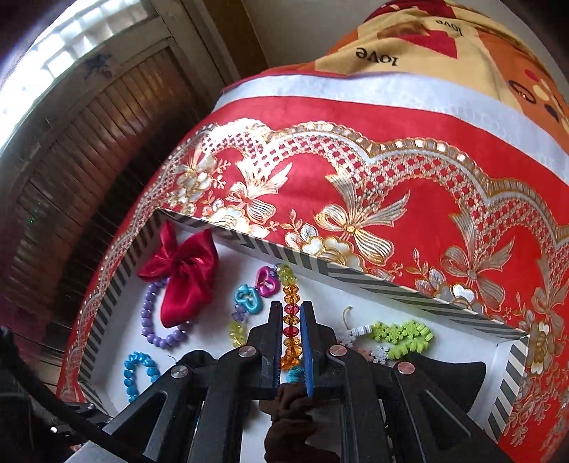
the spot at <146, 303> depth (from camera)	17.6 cm.
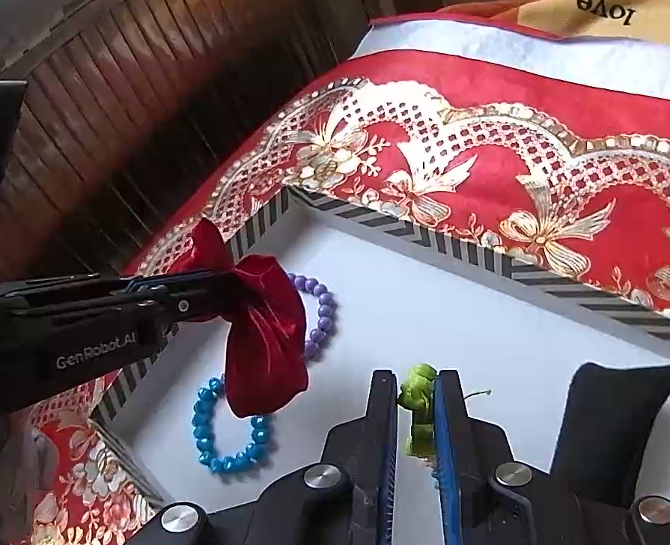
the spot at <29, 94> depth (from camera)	38.3 cm.
